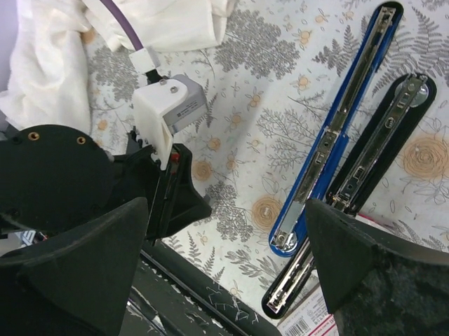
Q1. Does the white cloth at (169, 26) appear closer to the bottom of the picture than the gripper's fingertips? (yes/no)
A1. no

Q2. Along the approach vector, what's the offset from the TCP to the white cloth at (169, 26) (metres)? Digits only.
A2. 0.333

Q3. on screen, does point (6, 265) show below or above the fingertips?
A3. below

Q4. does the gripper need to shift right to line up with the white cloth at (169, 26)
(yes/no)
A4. no

